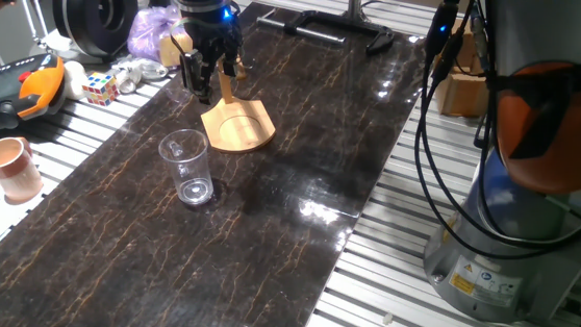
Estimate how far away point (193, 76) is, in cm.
73.3
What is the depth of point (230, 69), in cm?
84.8
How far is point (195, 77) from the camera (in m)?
0.735
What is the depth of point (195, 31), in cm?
71.4
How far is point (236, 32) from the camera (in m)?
0.804
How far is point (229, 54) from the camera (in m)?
0.826
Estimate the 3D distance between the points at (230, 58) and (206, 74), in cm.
8.8
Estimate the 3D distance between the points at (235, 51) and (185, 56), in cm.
12.6
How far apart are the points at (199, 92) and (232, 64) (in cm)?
9.6
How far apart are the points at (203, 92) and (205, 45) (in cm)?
7.8
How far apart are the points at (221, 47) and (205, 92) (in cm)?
7.6
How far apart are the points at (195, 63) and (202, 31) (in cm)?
4.7
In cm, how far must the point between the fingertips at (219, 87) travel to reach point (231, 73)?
4.3
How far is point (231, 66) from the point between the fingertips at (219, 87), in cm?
4.7
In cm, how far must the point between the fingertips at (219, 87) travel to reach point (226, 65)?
4.7
